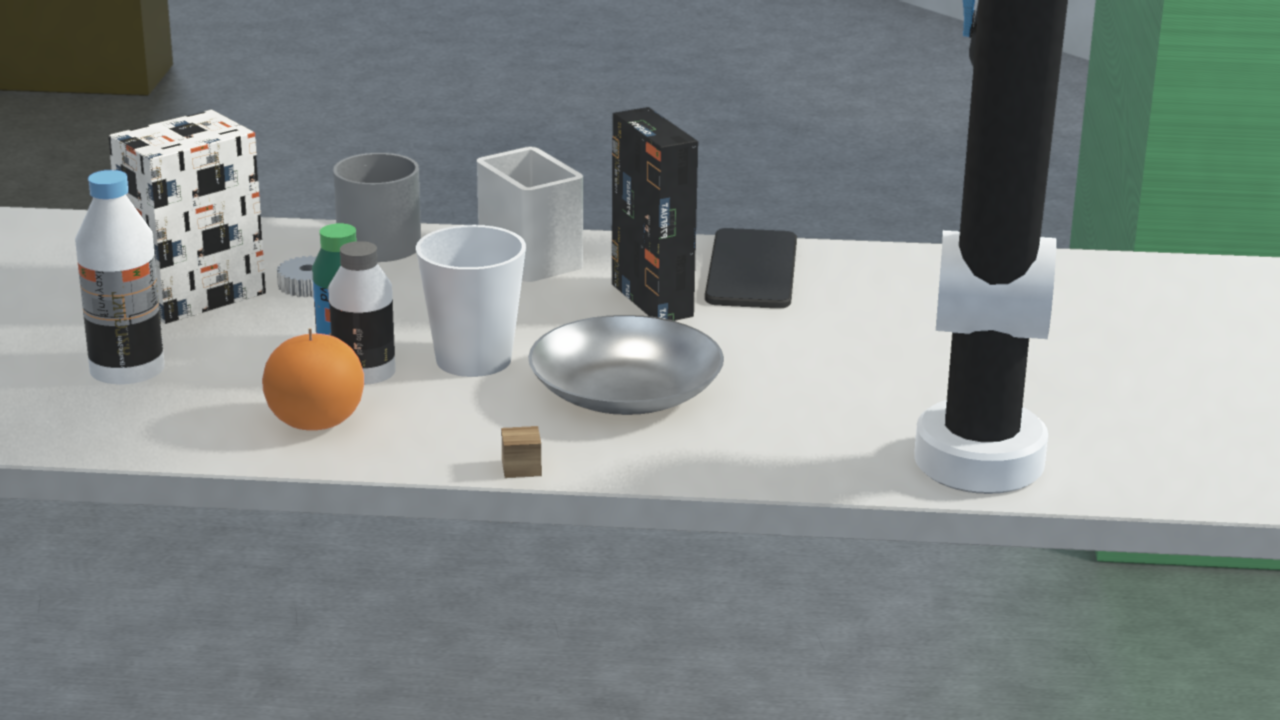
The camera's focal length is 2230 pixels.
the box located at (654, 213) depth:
1.91 m.
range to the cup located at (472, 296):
1.81 m.
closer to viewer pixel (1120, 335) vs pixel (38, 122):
Pixel (1120, 335).
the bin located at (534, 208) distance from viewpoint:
2.00 m.
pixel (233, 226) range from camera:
1.95 m.
